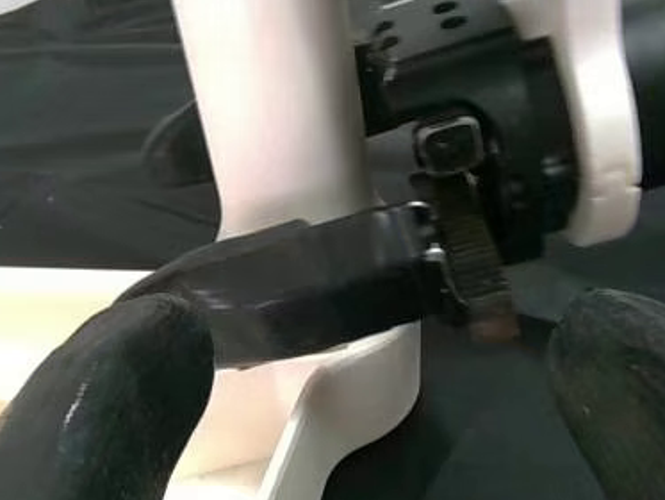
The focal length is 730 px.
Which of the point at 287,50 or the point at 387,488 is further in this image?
the point at 387,488

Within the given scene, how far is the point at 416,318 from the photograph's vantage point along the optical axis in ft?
0.485

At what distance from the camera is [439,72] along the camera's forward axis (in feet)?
0.501

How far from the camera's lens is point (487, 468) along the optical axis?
19.4 cm

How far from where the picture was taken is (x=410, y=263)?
14.2 cm

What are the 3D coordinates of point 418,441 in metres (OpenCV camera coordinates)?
(0.024, 0.054, 0.206)

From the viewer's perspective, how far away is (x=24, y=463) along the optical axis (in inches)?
2.43

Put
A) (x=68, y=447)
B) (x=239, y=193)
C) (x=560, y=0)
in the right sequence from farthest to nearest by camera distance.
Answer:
(x=239, y=193) > (x=560, y=0) > (x=68, y=447)

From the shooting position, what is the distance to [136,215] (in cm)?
32.5

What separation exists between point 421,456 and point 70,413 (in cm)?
14.9

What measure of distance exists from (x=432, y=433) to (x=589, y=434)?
119 mm

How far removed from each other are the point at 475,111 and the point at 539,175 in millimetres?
19

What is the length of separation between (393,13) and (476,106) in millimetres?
37

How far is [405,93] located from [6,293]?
0.141 metres

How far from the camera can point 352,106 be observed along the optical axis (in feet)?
0.556

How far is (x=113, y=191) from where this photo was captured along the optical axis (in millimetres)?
346

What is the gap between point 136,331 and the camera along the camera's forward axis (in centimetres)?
8.4

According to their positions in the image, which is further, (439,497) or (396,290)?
(439,497)

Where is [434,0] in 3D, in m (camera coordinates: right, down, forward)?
(0.023, -0.057, 0.171)

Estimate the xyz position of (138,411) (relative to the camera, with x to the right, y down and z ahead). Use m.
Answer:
(-0.020, 0.017, 0.076)

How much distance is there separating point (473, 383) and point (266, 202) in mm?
91

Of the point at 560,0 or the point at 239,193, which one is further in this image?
the point at 239,193

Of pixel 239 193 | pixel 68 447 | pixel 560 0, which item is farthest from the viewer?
pixel 239 193
